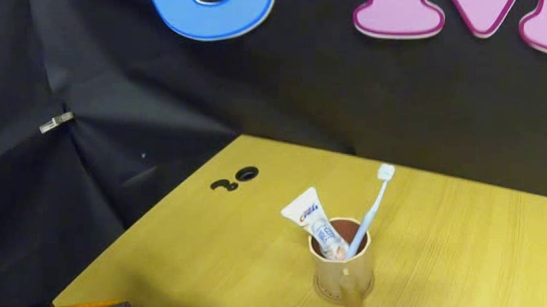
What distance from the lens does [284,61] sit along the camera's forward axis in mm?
514

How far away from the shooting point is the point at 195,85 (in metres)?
0.692

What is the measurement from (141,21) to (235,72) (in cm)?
25.9

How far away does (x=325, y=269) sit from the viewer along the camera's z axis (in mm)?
365

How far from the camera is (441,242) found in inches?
16.59

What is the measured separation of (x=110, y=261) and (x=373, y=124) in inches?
22.91

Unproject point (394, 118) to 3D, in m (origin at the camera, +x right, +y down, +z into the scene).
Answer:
(0.194, -0.067, 0.494)

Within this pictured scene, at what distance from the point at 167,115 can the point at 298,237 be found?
517 millimetres

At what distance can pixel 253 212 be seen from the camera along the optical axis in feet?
1.922

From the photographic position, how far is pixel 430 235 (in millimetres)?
438

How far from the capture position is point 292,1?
408 mm

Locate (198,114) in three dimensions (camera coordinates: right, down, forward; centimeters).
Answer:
(-18.8, -11.1, 78.4)

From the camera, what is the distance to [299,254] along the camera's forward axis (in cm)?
47.8

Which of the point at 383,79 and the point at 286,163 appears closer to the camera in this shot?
the point at 383,79

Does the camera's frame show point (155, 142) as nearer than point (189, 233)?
No

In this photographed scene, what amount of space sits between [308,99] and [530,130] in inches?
14.73

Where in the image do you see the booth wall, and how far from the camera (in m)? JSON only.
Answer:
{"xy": [332, 91], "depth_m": 0.517}

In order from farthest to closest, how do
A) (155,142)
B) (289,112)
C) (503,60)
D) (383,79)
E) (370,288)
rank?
(155,142) > (289,112) > (383,79) > (370,288) > (503,60)
